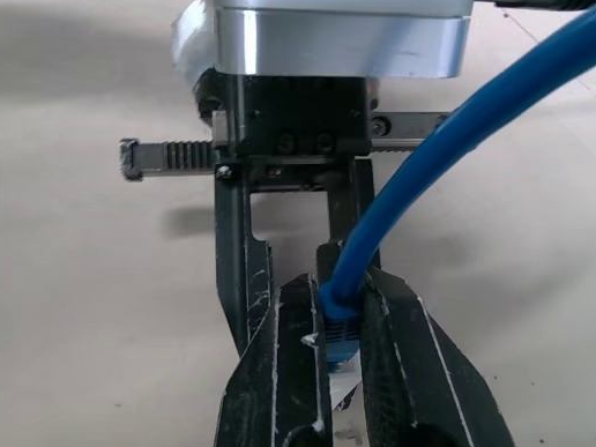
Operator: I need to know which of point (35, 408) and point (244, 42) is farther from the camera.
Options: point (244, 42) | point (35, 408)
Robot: point (35, 408)
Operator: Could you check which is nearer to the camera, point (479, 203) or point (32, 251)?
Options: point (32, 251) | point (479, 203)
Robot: point (32, 251)
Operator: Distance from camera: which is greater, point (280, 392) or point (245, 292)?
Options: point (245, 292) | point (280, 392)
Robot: point (245, 292)
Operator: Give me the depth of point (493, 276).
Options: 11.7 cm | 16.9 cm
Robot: 16.9 cm
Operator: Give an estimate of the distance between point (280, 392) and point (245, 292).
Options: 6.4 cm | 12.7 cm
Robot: 6.4 cm
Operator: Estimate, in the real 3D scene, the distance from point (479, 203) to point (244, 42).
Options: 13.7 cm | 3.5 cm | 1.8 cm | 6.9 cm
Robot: 13.7 cm
